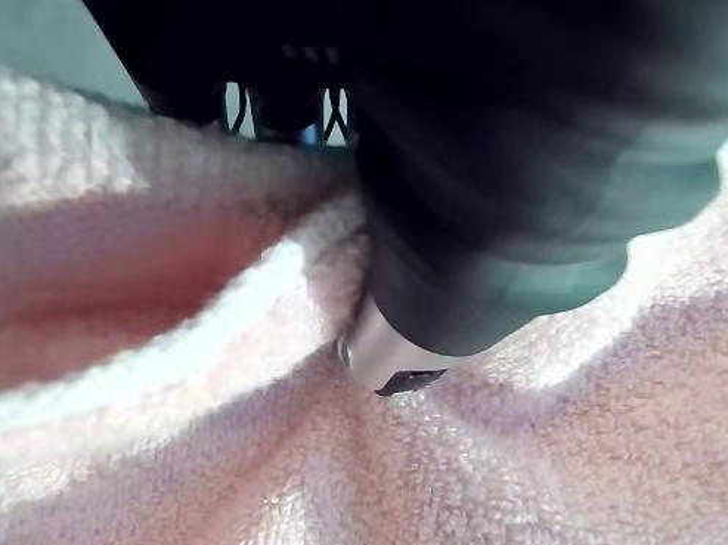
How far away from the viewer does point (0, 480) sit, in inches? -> 4.4in
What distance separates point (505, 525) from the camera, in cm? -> 8.3cm
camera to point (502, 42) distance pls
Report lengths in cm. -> 5.1cm
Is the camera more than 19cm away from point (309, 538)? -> nope
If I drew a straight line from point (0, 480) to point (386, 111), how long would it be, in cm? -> 12.8cm
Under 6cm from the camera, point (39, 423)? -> nope
